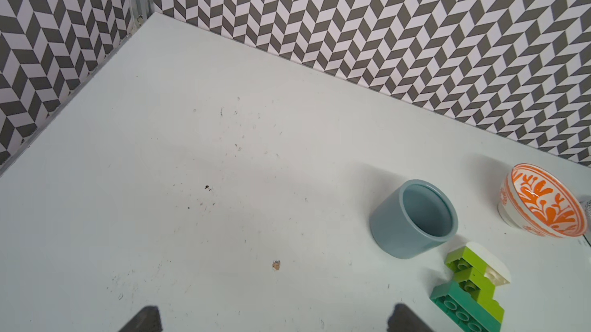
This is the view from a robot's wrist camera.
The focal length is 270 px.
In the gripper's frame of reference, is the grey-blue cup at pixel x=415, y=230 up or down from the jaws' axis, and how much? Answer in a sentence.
It's 11.4 cm down.
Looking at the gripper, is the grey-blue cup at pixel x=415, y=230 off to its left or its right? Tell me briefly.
Right, no doubt.
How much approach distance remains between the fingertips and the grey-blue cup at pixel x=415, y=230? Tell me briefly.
17.3 cm more.
